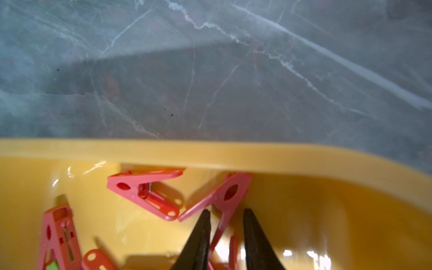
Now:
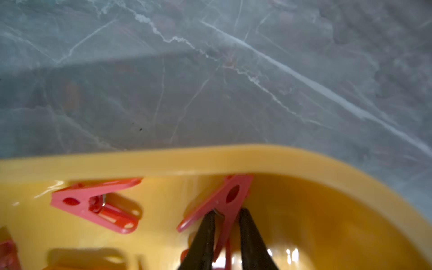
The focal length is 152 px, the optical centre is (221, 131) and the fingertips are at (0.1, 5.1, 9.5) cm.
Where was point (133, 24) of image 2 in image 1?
[167, 12]
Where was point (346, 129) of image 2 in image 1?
[396, 120]
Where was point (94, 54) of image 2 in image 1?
[132, 44]
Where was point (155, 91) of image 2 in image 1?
[186, 79]
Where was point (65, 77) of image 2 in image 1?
[108, 67]
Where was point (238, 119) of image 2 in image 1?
[268, 107]
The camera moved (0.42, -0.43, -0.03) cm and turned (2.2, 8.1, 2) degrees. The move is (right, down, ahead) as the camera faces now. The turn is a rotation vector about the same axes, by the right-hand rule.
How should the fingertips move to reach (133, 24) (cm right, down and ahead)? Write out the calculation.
Match in image 1: (167, 12)
Lens distortion: small
With the camera's turn undone = (167, 12) rotated by (-2.2, -8.1, -2) degrees = (139, 16)
Parallax in y = 16 - 24 = -8 px, too small to triangulate
Estimated depth ≈ 10.8 cm
Right of the camera ≈ -6.4 cm
Down from the camera ≈ -7.2 cm
From the fingertips = (right, down, depth) - fingertips = (-6.4, -7.2, 10.8) - (0.1, 5.1, 9.5) = (-6.5, -12.3, 1.3) cm
Between the fingers? no
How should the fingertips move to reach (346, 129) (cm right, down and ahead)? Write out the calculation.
Match in image 1: (396, 120)
Lens distortion: small
With the camera's turn undone = (396, 120) rotated by (-2.2, -8.1, -2) degrees = (352, 122)
Parallax in y = 122 - 129 = -7 px, too small to triangulate
Estimated depth ≈ 9.7 cm
Right of the camera = (x - centre x) × depth / focal length = (346 - 221) × 9.7 / 152 = 8.0 cm
Down from the camera = (y - centre y) × depth / focal length = (129 - 131) × 9.7 / 152 = -0.1 cm
From the fingertips = (right, down, depth) - fingertips = (8.0, -0.1, 9.7) - (0.1, 5.1, 9.5) = (7.9, -5.2, 0.2) cm
Between the fingers? no
